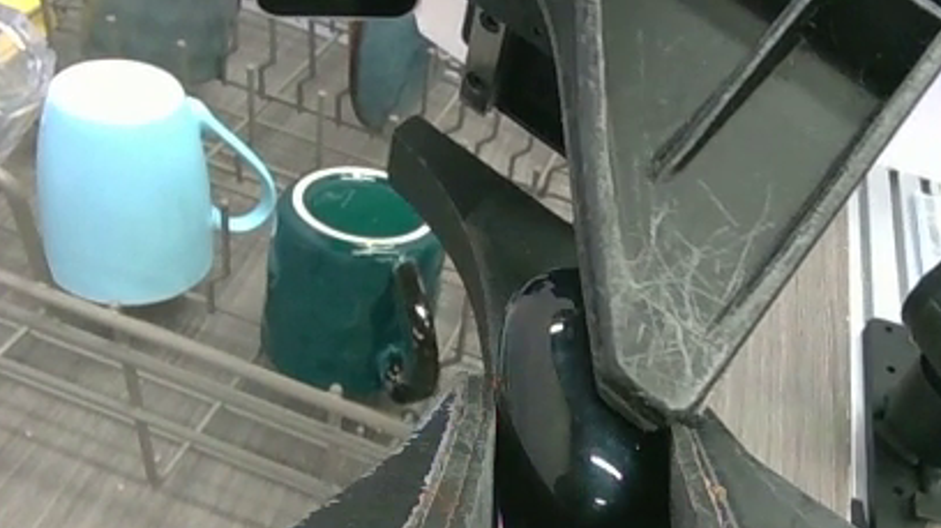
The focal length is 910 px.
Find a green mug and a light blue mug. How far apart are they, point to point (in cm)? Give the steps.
Green mug: pixel (354, 257), depth ≈ 41.3 cm
Light blue mug: pixel (128, 213), depth ≈ 43.7 cm
Difference across the image ≈ 11.9 cm
Depth difference = 43.7 - 41.3 = 2.4 cm
Straight-line distance = √(difference across the image² + depth difference²) = √(11.9² + 2.4²) = 12.1 cm
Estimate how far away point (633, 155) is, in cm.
13.2
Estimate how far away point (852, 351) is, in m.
0.63
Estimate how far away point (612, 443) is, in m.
0.12
